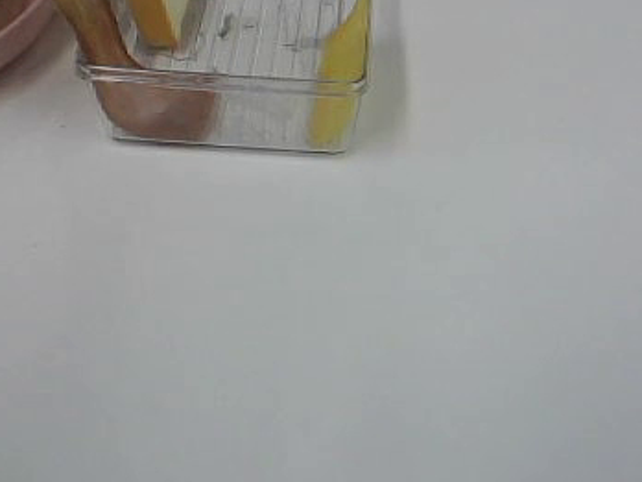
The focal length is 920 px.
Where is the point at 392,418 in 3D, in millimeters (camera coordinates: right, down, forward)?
(28, 71, 364)

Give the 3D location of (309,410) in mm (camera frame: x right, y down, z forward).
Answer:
(-5, 68, 366)

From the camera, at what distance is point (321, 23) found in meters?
0.52

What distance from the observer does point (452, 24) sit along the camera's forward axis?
0.52m

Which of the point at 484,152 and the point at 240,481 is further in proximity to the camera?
the point at 484,152

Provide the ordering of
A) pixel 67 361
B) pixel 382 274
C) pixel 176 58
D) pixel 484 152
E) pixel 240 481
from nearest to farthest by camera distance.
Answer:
pixel 240 481, pixel 67 361, pixel 382 274, pixel 484 152, pixel 176 58

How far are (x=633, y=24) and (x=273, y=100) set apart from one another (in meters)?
0.23

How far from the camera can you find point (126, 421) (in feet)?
1.19

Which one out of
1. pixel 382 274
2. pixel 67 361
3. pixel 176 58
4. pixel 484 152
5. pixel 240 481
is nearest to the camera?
pixel 240 481

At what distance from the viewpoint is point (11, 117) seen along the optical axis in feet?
1.52

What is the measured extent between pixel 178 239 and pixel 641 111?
24.5cm

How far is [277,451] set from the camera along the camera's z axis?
0.35m

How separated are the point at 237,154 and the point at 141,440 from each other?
0.16 m

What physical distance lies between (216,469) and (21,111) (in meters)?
0.22

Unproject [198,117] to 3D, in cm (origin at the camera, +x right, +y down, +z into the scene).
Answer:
(-5.7, -5.7, 43.5)

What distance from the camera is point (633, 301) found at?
0.40 m

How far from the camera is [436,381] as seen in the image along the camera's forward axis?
375mm

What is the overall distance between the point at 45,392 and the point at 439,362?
0.16 metres

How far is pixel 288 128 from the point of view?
0.44 meters

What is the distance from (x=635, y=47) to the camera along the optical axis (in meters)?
0.51

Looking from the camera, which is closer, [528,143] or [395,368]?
[395,368]

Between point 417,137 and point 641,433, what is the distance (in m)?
0.18

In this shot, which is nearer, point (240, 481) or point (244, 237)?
point (240, 481)
